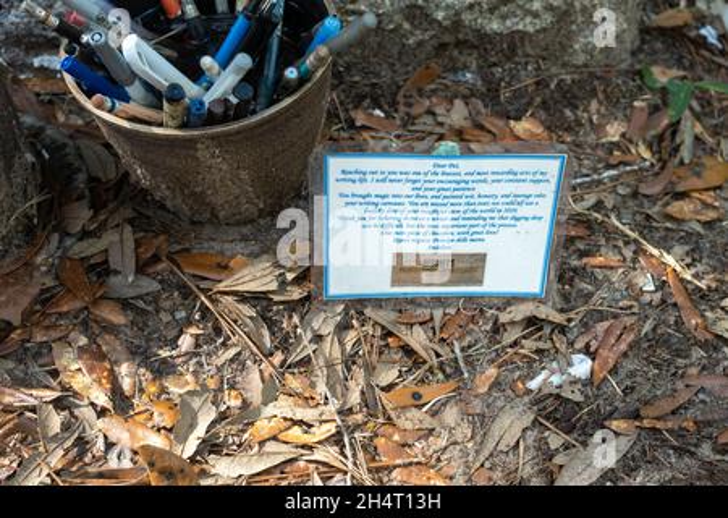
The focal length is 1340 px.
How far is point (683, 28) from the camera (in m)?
1.109
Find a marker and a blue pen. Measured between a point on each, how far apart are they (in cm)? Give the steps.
Marker: at (156, 67), depth ≈ 84.1 cm
Blue pen: at (93, 80), depth ≈ 84.1 cm
Gap across the image ≈ 4.1 cm
Depth gap = 84.1 - 84.1 = 0.0 cm
Distance = sqrt(gap across the image^2 + depth gap^2) = sqrt(4.1^2 + 0.0^2) = 4.1 cm
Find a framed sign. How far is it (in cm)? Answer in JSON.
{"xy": [439, 224], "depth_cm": 87.4}
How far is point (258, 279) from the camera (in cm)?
91.3
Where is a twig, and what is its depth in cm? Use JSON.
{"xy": [644, 245], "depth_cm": 95.2}
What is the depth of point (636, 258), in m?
0.946
